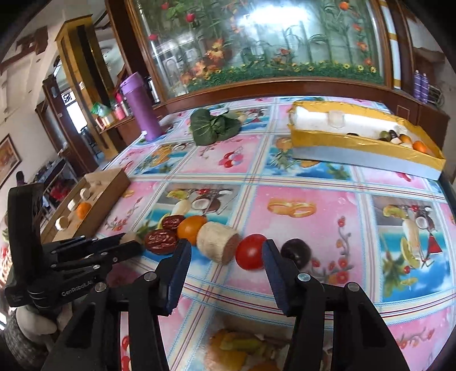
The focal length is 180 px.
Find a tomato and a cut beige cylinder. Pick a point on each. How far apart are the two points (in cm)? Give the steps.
Tomato: pixel (249, 259), depth ≈ 13.1 cm
Cut beige cylinder: pixel (217, 241), depth ≈ 14.0 cm
Gap across the image ≈ 2.9 cm
Depth gap = 14.0 - 13.1 = 0.9 cm
Total distance = sqrt(gap across the image^2 + depth gap^2) = sqrt(2.9^2 + 0.9^2) = 3.0 cm
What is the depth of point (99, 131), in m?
1.59
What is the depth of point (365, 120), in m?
0.26
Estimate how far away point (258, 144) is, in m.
0.29
